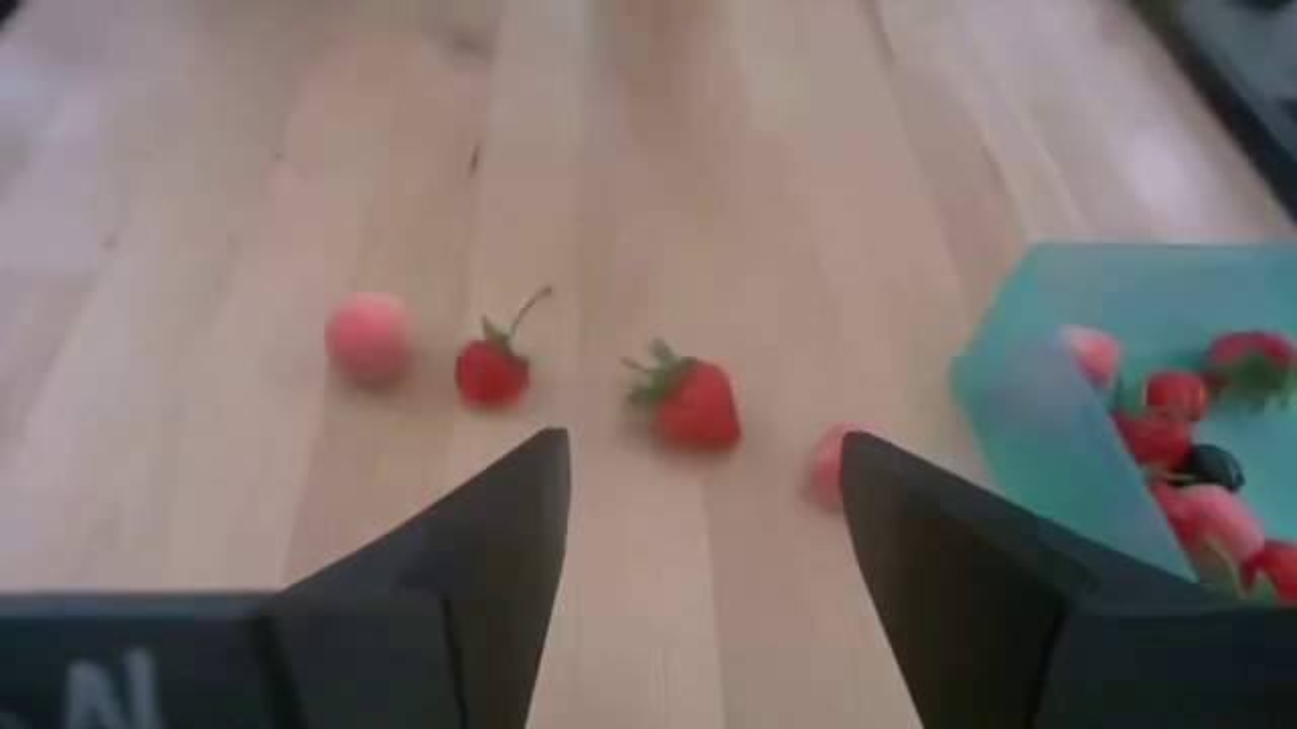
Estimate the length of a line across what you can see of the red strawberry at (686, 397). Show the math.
True size ≈ 4.2 cm
Endpoints: (655, 361), (728, 446)
Size in pixels = √((728 - 655)² + (446 - 361)²) = 112 px
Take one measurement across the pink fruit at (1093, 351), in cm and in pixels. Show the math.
True size ≈ 2.7 cm
Endpoints: (1068, 326), (1115, 373)
Size in pixels = √((1115 - 1068)² + (373 - 326)²) = 66 px
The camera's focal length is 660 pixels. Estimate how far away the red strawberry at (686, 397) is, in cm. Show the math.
Depth = focal length · true size / size in pixels = 660 · 4.2 / 112 = 24.8 cm
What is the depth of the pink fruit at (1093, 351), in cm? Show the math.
Depth = focal length · true size / size in pixels = 660 · 2.7 / 66 = 27.0 cm
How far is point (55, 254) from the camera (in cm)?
25.9
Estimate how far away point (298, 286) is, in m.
0.269
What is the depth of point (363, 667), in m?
0.045
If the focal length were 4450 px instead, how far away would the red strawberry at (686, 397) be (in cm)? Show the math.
Depth = focal length · true size / size in pixels = 4450 · 4.2 / 112 = 166.9 cm
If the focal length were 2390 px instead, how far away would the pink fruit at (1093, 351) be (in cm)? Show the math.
Depth = focal length · true size / size in pixels = 2390 · 2.7 / 66 = 97.8 cm
